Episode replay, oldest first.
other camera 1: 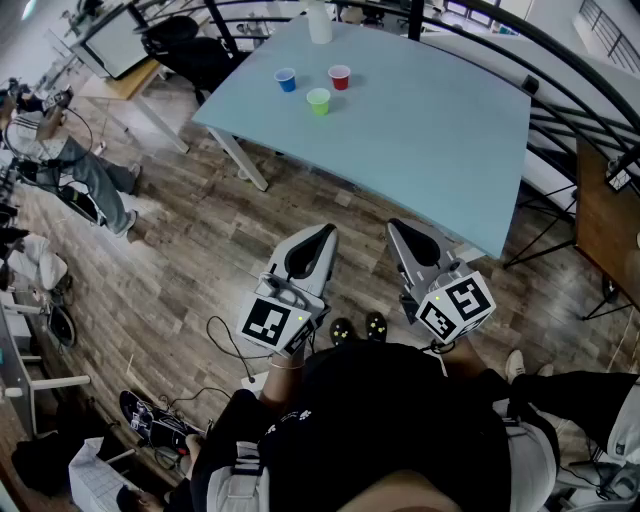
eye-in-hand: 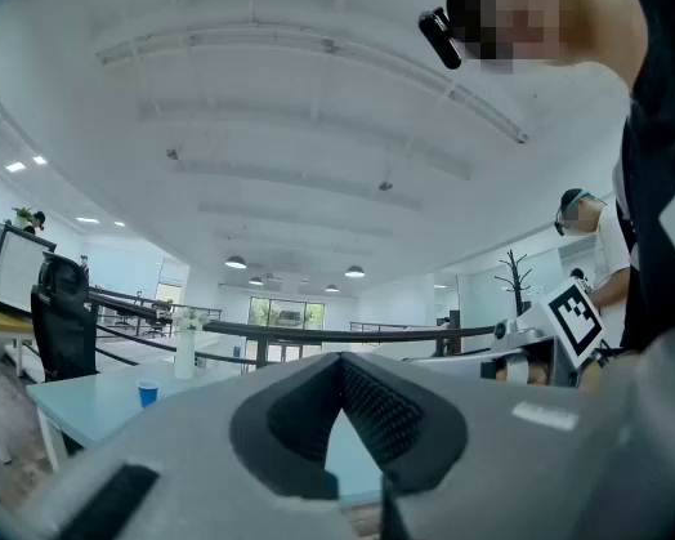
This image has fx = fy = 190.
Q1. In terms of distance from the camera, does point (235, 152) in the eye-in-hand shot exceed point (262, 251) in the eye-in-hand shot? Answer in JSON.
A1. {"answer": false}

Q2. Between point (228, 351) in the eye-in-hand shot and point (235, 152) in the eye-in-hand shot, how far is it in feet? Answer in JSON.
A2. {"answer_ft": 21}

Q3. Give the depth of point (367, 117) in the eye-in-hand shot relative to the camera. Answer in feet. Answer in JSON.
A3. {"answer_ft": 7}

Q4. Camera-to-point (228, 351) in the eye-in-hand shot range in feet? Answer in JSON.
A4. {"answer_ft": 21}

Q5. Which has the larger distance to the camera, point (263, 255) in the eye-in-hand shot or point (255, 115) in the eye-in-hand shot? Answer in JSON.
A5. {"answer": "point (263, 255) in the eye-in-hand shot"}

